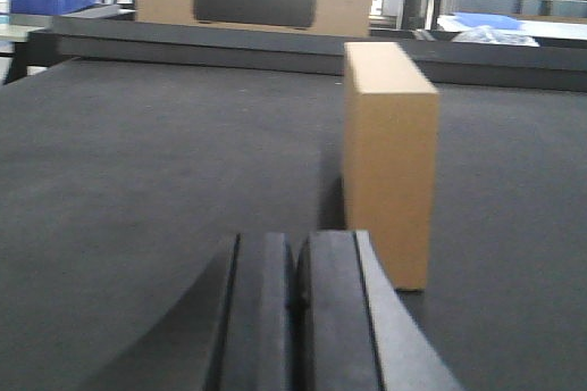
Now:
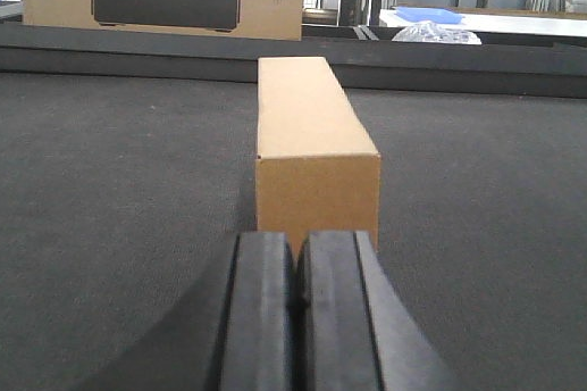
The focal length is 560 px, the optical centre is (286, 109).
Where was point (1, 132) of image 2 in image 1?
[129, 104]
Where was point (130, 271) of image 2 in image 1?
[246, 196]
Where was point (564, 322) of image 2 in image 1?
[580, 245]
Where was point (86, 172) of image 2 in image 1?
[201, 133]
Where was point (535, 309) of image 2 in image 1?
[557, 237]
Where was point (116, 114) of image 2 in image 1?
[215, 94]
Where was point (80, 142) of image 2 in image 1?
[191, 113]
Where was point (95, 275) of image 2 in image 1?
[222, 197]
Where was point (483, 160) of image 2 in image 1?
[528, 139]
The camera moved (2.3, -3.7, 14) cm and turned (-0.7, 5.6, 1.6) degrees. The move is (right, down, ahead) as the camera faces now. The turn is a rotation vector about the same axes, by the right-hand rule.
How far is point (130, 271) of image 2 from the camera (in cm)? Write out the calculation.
Same point in image 1: (246, 196)
Lens distortion: small
Corrected for the turn = (246, 196) rotated by (0.7, -5.6, -1.6) degrees = (193, 192)
Disparity in y = 192 - 271 = -79 px
Pixels from centre = 192 - 109 = 83 px
Depth = (focal length · move down - pixels from centre · move ahead) / disparity = (560 · (-3.7) - 83 · 14) / (-79) = (-2072 - 1162) / (-79) = -3234 / (-79) = 40.9 cm
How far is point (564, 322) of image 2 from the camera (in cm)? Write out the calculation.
Same point in image 1: (580, 245)
Lens distortion: small
Corrected for the turn = (580, 245) rotated by (0.7, -5.6, -1.6) degrees = (516, 225)
Disparity in y = 225 - 322 = -97 px
Pixels from centre = 225 - 109 = 116 px
Depth = (focal length · move down - pixels from centre · move ahead) / disparity = (560 · (-3.7) - 116 · 14) / (-97) = (-2072 - 1624) / (-97) = -3696 / (-97) = 38.1 cm
